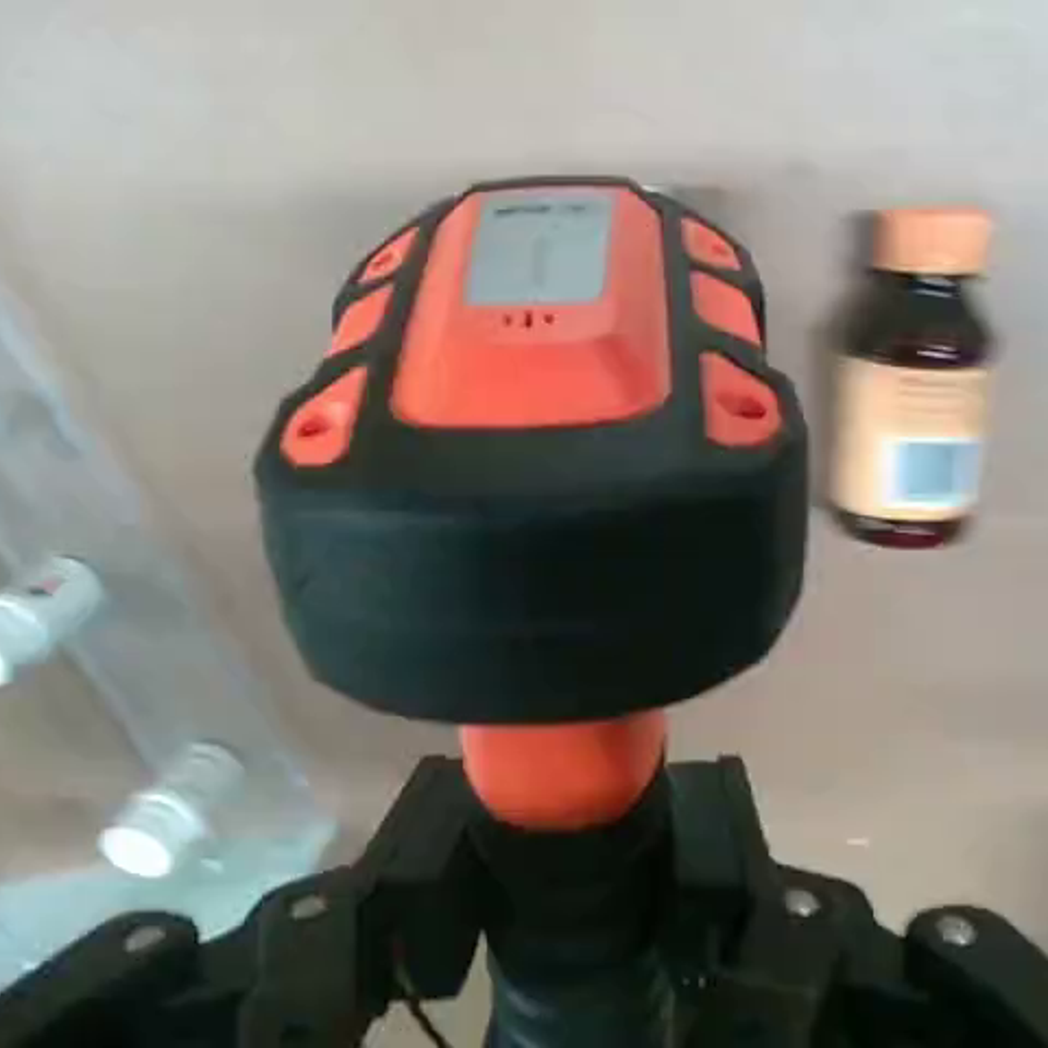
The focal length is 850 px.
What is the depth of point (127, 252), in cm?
30.3
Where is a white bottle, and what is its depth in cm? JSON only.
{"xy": [9, 632], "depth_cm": 33.3}
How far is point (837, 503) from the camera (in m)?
0.270
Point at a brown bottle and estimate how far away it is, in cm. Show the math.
Pixel: (913, 370)
Edge pixels: (904, 547), (920, 211)
Size in the image = sqrt((920 - 904)^2 + (547 - 211)^2) = 336 px
Real size: about 9.8 cm
Distance from the camera = focal length * real size / size in the image = 850 * 9.8 / 336 = 24.8 cm
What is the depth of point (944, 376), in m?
0.240
